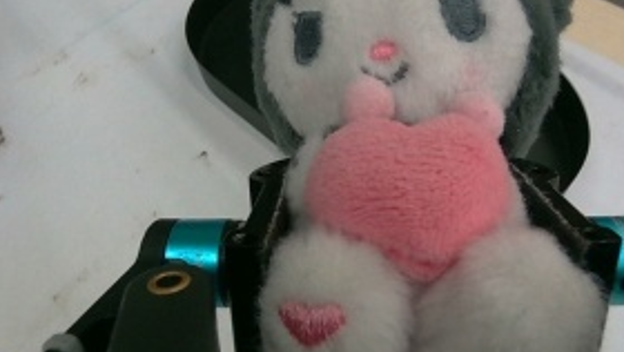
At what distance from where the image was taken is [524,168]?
10.6 centimetres

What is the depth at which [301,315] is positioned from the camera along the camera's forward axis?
2.76 inches

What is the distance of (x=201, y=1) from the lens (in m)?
0.371

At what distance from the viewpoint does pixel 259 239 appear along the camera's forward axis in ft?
0.273

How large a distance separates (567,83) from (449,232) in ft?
0.868

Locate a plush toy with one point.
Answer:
[411, 188]

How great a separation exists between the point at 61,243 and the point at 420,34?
28.4 centimetres

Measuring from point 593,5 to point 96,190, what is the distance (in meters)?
0.409

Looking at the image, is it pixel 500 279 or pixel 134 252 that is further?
pixel 134 252

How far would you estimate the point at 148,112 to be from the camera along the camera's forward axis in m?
0.352

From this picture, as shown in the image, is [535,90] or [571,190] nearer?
[535,90]

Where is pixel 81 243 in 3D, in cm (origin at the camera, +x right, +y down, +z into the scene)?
(-13.8, 4.1, 30.1)

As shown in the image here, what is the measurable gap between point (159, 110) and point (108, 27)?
0.109 metres

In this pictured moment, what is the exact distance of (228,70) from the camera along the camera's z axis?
1.198ft

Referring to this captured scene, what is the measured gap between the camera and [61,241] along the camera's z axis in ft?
0.995

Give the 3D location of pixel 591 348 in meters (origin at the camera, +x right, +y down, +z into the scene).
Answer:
(0.038, 0.023, 0.062)

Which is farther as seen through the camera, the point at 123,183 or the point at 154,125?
the point at 154,125

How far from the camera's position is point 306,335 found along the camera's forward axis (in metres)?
0.069
